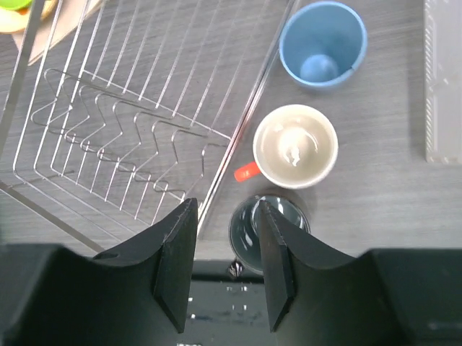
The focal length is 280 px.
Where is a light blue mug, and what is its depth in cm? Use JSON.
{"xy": [323, 42], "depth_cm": 33.2}
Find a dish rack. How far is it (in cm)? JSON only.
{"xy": [123, 125], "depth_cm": 44.9}
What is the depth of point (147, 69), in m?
0.431
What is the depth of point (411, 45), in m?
0.334
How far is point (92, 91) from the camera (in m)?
0.461
